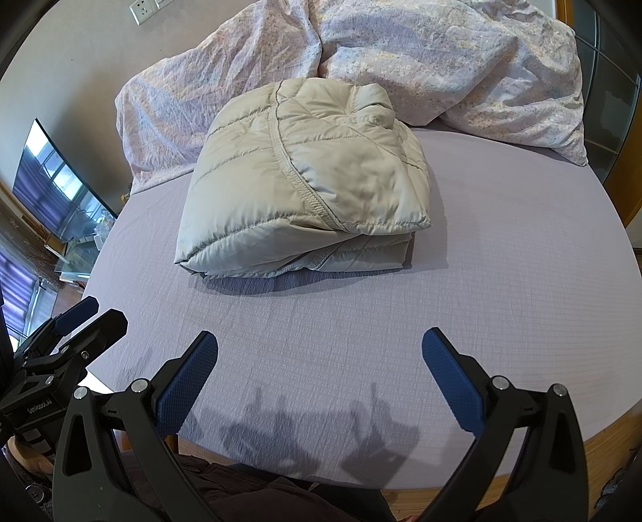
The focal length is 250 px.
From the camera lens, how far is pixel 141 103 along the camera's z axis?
0.395 m

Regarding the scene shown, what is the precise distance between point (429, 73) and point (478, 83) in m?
0.097

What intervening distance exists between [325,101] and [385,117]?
0.278 feet

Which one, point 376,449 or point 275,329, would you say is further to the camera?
point 275,329

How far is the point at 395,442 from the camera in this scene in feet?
0.586

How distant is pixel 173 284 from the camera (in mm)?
329

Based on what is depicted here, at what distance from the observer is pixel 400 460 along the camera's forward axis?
0.549 ft

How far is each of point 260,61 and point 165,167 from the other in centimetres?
35.0

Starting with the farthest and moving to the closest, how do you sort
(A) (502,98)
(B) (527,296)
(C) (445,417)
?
(A) (502,98), (B) (527,296), (C) (445,417)

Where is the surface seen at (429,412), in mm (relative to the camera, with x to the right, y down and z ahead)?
(102, 141, 186)

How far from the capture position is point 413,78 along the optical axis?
31.1 cm

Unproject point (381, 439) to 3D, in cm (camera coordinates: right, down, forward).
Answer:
(5.6, 16.5, 18.3)

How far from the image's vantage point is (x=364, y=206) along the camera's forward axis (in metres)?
0.217

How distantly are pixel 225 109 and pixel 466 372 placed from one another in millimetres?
422

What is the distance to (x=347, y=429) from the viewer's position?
19.5 cm

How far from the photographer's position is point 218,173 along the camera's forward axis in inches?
9.74

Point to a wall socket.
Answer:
(143, 10)

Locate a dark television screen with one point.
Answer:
(52, 180)

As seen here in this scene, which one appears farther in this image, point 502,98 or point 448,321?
point 502,98
